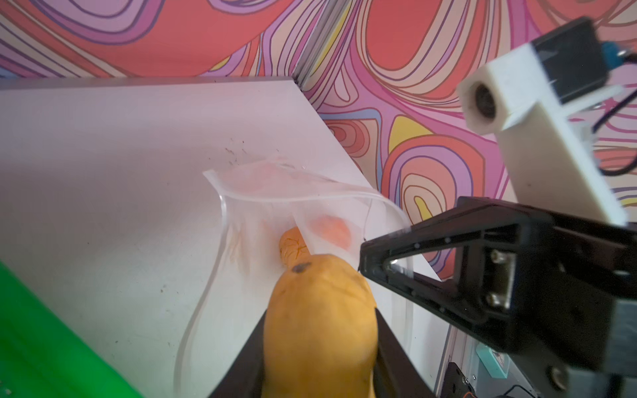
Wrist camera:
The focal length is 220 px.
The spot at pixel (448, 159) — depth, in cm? 52 cm
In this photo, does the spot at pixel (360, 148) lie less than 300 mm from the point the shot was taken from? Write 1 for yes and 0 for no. 0
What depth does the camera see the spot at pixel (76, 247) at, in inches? 10 in
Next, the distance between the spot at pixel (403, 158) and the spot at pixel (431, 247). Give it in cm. 51 cm
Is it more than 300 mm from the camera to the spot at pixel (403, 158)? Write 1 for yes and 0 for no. 1
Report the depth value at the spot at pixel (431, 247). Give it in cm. 12 cm
